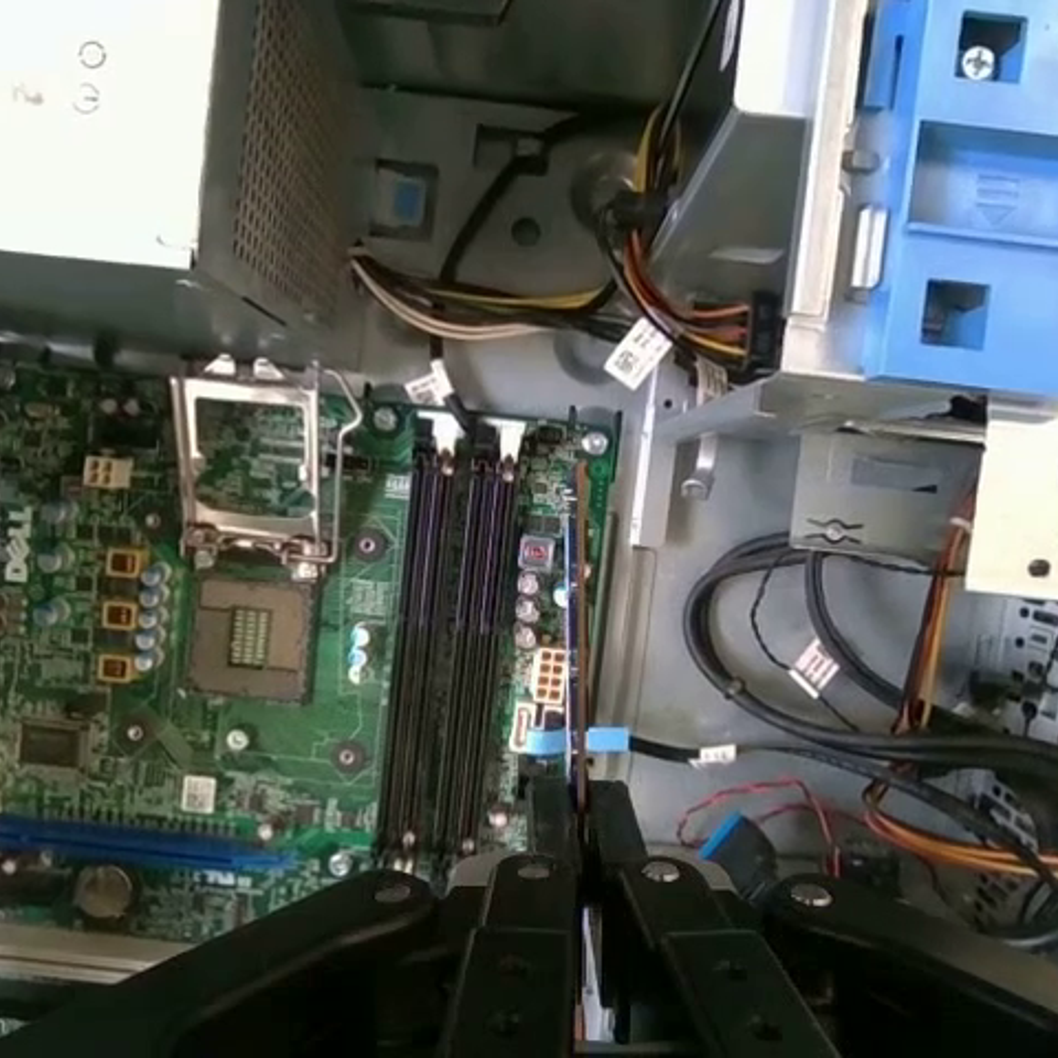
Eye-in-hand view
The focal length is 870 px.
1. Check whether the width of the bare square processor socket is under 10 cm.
Yes
